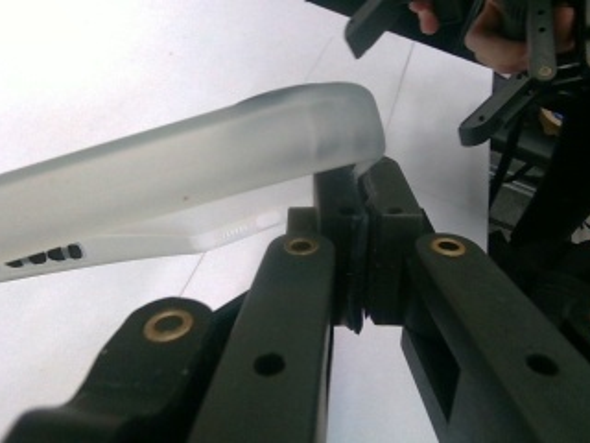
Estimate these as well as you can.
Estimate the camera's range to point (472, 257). About 3.0 inches
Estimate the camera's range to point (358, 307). About 3.6 inches
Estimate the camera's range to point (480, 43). About 9.1 inches
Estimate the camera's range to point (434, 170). About 14.3 inches
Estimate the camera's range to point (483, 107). About 7.7 inches
